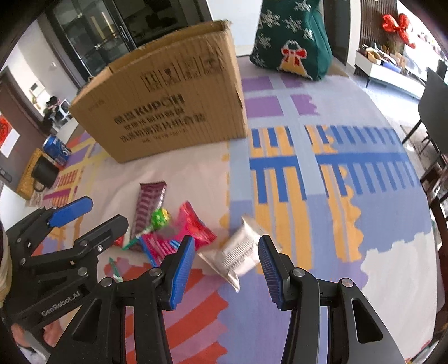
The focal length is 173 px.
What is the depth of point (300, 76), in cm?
28.8
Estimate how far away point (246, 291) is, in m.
0.149
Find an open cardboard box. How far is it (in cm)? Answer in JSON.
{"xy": [165, 109], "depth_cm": 17.6}
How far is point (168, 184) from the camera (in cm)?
22.6
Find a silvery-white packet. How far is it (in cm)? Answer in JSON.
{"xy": [238, 252], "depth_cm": 14.4}
